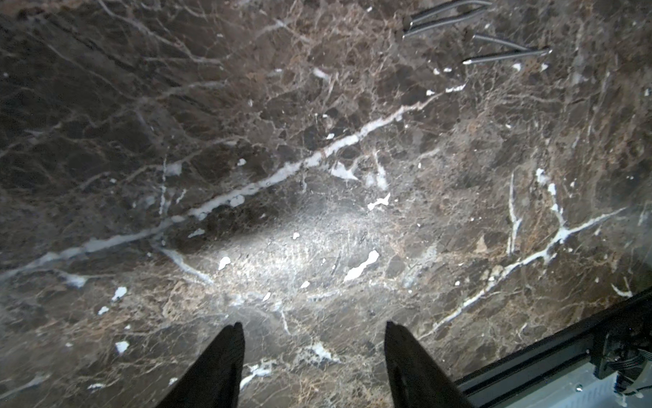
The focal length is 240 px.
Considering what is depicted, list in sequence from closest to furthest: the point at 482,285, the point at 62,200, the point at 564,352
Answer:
the point at 62,200 → the point at 482,285 → the point at 564,352

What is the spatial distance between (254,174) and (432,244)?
0.144 metres

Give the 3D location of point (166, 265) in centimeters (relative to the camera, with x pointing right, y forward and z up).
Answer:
(-8.9, 13.2, -3.2)

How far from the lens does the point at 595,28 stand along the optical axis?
8.08 inches

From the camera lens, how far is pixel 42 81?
0.099 meters

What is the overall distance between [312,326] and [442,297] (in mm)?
115

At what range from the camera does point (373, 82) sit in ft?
0.494

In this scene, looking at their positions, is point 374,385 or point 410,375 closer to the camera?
point 410,375

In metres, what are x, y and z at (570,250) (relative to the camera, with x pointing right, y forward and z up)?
(0.249, 0.259, -0.044)

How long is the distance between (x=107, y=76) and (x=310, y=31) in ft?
0.334

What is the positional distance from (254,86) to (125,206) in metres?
0.089

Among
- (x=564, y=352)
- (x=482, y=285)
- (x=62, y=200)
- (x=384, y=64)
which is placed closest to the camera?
(x=62, y=200)

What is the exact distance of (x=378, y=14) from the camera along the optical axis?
143 mm

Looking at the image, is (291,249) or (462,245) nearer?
(291,249)

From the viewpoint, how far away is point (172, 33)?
0.111 m

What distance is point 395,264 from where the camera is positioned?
187mm

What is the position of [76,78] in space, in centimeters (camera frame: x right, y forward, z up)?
(-11.2, 10.3, 5.3)

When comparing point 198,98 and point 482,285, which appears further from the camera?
point 482,285

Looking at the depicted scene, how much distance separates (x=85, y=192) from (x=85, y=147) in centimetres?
2.0

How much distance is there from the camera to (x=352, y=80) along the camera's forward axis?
0.479 feet

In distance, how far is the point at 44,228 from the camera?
0.110m

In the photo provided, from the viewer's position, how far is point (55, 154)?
10.6cm

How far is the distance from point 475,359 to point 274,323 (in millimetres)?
208
